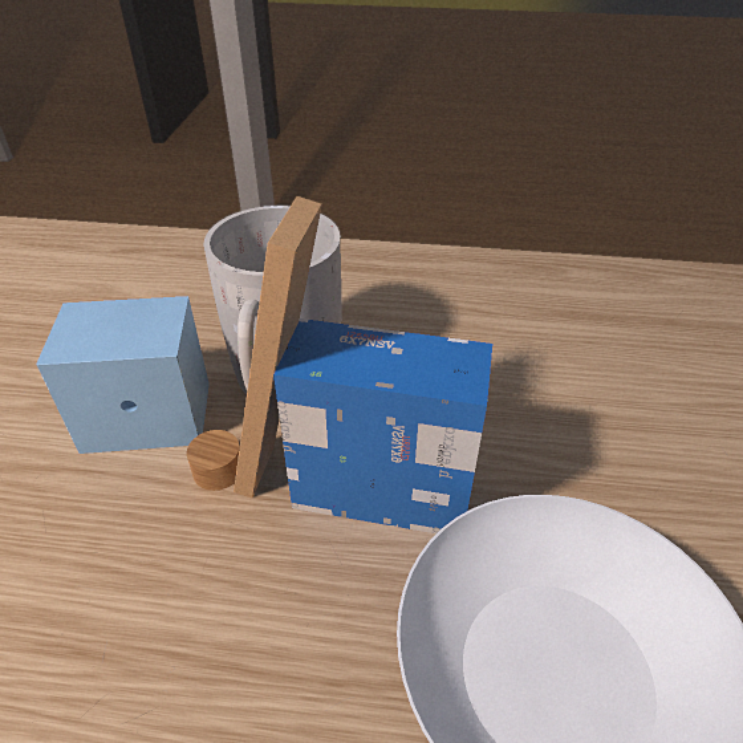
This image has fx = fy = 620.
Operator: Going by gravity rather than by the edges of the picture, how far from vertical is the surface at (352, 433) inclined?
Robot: about 0°
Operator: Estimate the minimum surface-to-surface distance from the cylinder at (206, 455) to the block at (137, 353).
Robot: about 1.1 cm
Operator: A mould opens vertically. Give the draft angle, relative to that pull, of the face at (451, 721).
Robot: about 49°
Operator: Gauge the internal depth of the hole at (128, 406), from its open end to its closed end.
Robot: about 0.6 cm
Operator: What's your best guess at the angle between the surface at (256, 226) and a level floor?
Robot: about 90°
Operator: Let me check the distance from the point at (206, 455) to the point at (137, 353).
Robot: about 7.8 cm
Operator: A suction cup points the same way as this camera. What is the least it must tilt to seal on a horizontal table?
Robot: about 48°
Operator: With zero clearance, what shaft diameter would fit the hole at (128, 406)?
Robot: about 1.1 cm
